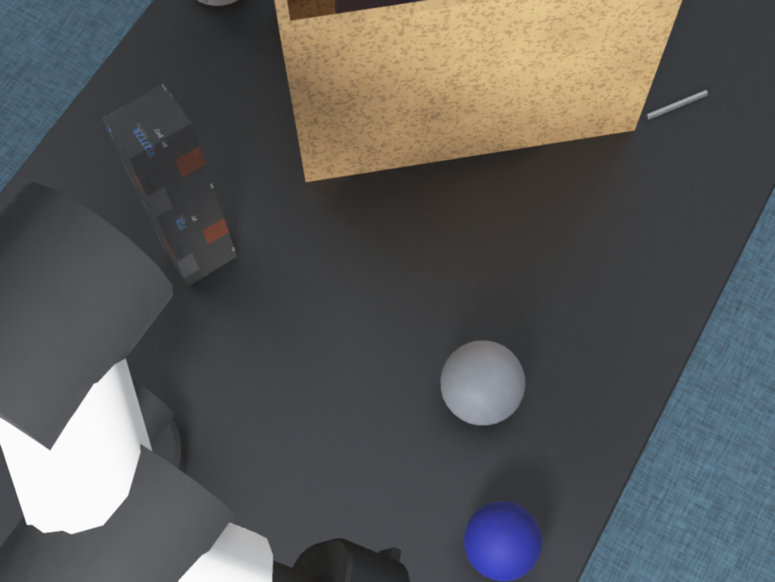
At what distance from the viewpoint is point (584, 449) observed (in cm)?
88.5

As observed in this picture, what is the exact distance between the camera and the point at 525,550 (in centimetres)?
80.4

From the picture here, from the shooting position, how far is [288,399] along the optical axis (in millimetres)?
905

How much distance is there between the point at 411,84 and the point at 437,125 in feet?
0.237

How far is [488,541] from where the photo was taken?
2.635 ft

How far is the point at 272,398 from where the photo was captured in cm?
90.6

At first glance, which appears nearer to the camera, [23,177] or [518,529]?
[518,529]

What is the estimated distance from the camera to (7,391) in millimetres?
430

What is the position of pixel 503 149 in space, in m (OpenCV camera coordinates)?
(0.104, -0.126, 0.990)

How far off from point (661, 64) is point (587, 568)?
0.742 metres

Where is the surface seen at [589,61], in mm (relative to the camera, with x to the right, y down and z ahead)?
(161, -183, 882)

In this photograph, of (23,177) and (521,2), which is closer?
(521,2)

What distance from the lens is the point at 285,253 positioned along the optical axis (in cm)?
95.6

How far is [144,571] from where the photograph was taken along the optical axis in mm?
474

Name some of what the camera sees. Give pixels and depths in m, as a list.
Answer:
- ball (483,382): 0.840 m

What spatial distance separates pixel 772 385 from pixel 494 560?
91.2 cm

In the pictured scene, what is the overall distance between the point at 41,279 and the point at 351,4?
55.0 cm

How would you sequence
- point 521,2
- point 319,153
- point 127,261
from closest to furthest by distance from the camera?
point 127,261 < point 521,2 < point 319,153
